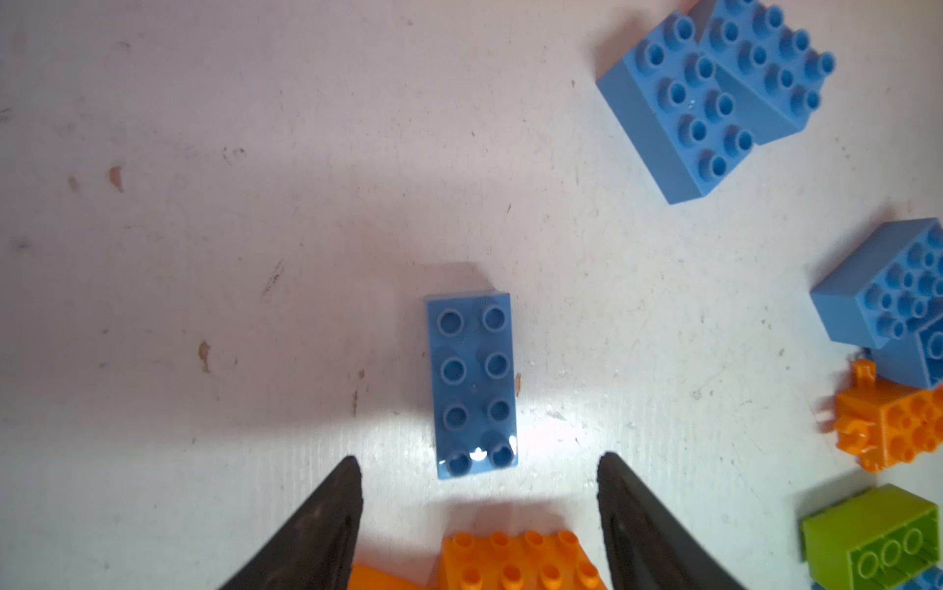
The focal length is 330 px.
<question>Suppose a robot labels objects in order along a horizontal pass, and the blue brick near (673, 109) gets a later label than the orange lego near (499, 562). Did it start at the right or left?
(A) right
(B) left</question>
<answer>B</answer>
<question>A list of the two items meant to run from right to left was accidentally written left to right. Which item heads that mistaken list, the orange lego near (499, 562) or the blue brick near (673, 109)?
(A) the orange lego
(B) the blue brick</question>
<answer>A</answer>
